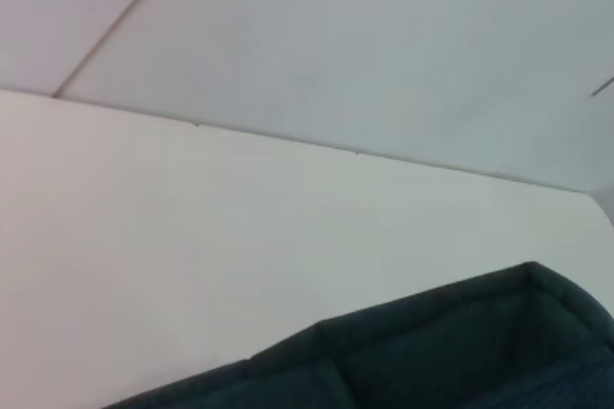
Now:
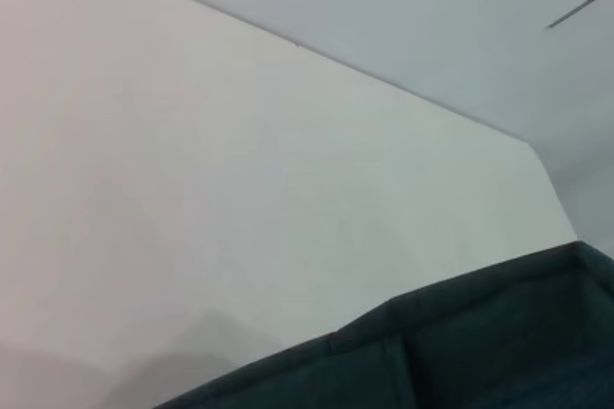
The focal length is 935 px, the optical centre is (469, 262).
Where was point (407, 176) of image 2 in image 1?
[468, 251]
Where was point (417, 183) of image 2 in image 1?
[479, 256]
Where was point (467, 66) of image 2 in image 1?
[517, 138]
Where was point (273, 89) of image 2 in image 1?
[337, 194]
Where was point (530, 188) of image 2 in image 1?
[590, 238]
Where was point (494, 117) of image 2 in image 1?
[549, 176]
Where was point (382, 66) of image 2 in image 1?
[437, 150]
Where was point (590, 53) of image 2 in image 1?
out of view
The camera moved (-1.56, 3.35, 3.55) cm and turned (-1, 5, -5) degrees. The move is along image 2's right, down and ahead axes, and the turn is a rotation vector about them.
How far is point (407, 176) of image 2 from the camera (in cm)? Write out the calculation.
Same point in image 1: (468, 251)
Lens distortion: small
Corrected for the turn = (468, 251) rotated by (1, -5, 5) degrees = (388, 231)
Shift in y = 231 − 176 = 55 px
Pixels from centre = 231 − 262 = -31 px
Depth = (focal length × move down − pixels from centre × move ahead) / shift = (935 × 3.35 − (-31) × 3.55) / 55 = (3132.25 − (-110.05)) / 55 = 3242.3 / 55 = 59.0 cm
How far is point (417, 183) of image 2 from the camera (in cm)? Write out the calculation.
Same point in image 1: (479, 256)
Lens distortion: small
Corrected for the turn = (479, 256) rotated by (1, -5, 5) degrees = (399, 237)
Shift in y = 237 − 183 = 54 px
Pixels from centre = 237 − 262 = -25 px
Depth = (focal length × move down − pixels from centre × move ahead) / shift = (935 × 3.35 − (-25) × 3.55) / 54 = (3132.25 − (-88.75)) / 54 = 3221 / 54 = 59.6 cm
